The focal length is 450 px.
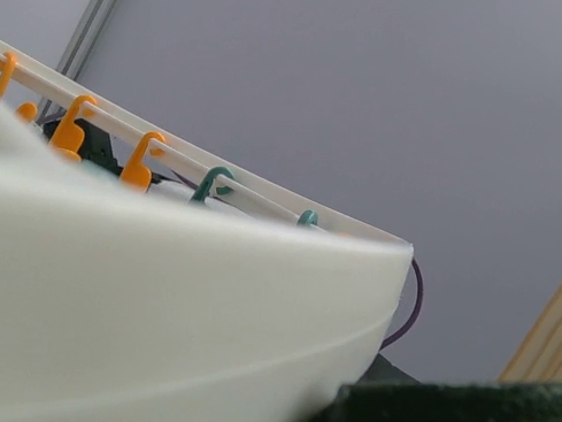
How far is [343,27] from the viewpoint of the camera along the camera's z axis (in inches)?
27.07

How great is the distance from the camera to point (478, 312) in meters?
0.66

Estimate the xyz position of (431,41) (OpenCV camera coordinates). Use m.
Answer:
(0.223, -0.250, 0.656)

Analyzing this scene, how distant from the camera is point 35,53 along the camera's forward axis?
73.9 centimetres

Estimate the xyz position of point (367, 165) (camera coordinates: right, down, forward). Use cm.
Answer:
(13.3, -7.2, 68.9)

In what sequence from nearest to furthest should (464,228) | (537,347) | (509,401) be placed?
(509,401)
(537,347)
(464,228)

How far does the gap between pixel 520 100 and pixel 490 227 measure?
186 mm

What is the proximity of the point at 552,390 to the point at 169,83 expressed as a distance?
809mm

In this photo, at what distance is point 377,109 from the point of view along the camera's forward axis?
0.68m

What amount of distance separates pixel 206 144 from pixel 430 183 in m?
0.37

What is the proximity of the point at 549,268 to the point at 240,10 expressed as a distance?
24.21 inches

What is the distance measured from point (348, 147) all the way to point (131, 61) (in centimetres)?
40.9

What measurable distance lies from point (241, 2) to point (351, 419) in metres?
0.79

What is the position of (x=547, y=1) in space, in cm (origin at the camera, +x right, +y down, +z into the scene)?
(37.5, -29.4, 61.8)

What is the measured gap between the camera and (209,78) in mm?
755

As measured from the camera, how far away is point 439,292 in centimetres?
66.8

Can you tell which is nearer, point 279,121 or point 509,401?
point 509,401

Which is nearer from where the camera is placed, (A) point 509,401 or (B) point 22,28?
(A) point 509,401

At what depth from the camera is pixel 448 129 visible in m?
0.66

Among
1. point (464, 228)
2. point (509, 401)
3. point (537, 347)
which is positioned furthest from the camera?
point (464, 228)

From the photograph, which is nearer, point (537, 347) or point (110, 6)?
point (537, 347)

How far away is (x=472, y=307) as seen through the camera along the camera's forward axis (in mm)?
657

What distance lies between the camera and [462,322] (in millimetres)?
661
